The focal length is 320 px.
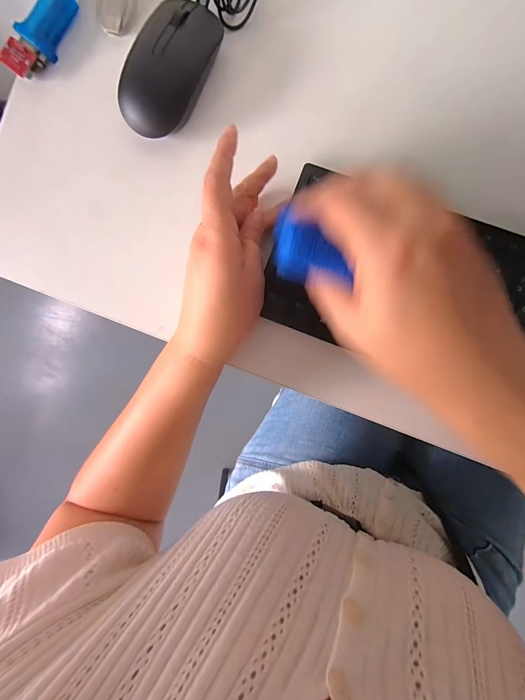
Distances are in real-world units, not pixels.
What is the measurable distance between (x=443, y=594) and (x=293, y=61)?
0.421 meters

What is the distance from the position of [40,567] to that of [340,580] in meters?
0.197

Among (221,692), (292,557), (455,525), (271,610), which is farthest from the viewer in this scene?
(455,525)

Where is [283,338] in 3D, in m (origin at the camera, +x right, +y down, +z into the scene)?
(0.018, -0.011, 0.279)

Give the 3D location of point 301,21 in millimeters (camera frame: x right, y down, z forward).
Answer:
(33, -282, 256)

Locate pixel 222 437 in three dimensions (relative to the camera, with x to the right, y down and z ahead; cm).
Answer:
(-10.0, 20.8, 77.6)

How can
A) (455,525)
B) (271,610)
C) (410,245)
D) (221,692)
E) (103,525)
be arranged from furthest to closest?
(455,525)
(103,525)
(271,610)
(221,692)
(410,245)

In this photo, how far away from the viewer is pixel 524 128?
25.1 cm

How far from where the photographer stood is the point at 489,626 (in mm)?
213

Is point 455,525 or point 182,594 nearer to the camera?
point 182,594

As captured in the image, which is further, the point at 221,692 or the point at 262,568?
the point at 262,568

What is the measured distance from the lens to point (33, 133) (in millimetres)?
299

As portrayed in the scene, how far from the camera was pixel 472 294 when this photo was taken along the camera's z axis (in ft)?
0.468

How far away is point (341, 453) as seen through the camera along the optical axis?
0.460 metres

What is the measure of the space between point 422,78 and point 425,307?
234mm

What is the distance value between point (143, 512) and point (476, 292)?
308mm

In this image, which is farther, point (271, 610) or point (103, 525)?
point (103, 525)

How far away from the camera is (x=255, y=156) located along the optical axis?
252 mm

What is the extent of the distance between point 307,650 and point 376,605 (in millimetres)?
53

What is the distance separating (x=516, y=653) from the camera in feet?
0.672

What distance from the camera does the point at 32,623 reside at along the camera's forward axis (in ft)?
0.579

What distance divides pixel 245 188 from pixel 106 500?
276mm

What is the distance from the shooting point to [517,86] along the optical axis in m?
0.240
